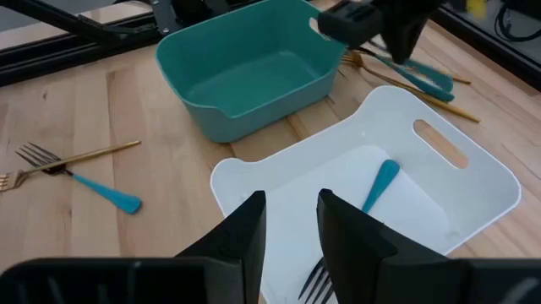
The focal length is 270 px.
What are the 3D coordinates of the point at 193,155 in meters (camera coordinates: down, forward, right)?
(0.002, 0.321, -0.088)

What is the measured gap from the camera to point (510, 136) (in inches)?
12.26

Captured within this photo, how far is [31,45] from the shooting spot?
1.459 ft

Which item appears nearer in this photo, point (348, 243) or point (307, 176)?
point (348, 243)

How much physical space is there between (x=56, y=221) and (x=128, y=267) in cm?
32.6

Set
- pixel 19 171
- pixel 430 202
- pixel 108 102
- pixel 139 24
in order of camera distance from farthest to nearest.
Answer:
pixel 139 24 → pixel 108 102 → pixel 19 171 → pixel 430 202

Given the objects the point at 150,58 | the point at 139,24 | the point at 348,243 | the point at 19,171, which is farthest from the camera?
the point at 139,24

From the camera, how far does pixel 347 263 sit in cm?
7.6

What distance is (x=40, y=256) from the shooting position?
0.262m

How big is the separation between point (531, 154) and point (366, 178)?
0.186 metres

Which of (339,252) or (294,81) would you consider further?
(294,81)

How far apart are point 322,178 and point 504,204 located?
0.149 m

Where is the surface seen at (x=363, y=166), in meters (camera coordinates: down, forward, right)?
(0.014, 0.297, 0.102)

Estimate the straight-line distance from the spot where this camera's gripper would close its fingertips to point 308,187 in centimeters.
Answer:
18.2

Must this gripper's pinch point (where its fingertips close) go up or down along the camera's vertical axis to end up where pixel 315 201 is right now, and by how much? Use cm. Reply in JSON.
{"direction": "down", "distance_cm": 3.0}

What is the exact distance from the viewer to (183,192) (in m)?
0.294

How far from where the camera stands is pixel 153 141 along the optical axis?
338mm

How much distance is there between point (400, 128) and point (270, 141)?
140 millimetres

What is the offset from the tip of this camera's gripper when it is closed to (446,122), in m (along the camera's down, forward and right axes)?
(-0.044, 0.115, 0.136)

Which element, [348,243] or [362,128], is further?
[362,128]

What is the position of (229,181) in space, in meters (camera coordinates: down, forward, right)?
(0.023, 0.228, -0.033)

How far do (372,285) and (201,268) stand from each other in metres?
0.046

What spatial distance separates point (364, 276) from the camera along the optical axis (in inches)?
2.62

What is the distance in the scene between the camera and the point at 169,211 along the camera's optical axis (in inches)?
11.10

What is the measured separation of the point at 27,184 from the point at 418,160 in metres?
0.429

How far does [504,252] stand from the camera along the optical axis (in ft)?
0.785

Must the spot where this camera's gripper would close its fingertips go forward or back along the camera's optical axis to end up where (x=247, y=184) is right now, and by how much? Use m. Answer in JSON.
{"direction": "forward", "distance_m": 0.144}
